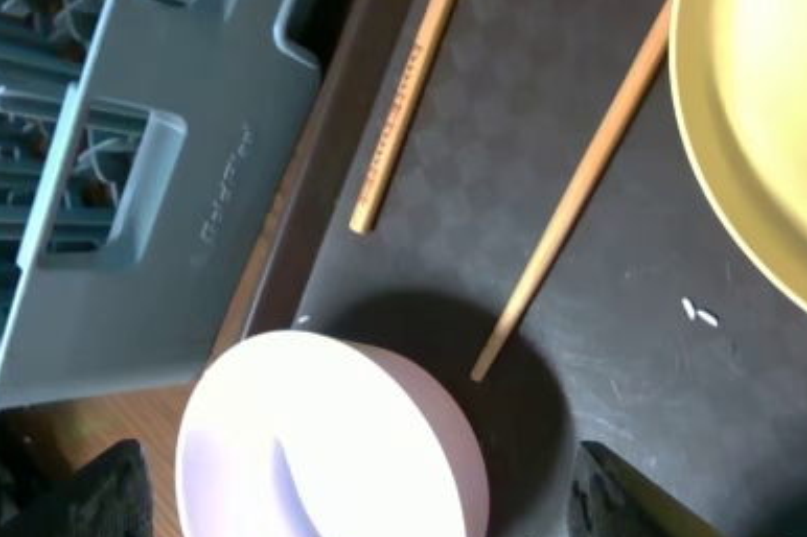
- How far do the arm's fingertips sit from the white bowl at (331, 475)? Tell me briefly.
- The white bowl at (331, 475) is 7 inches away.
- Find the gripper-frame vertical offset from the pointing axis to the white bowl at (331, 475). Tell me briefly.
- It's 5 inches down.
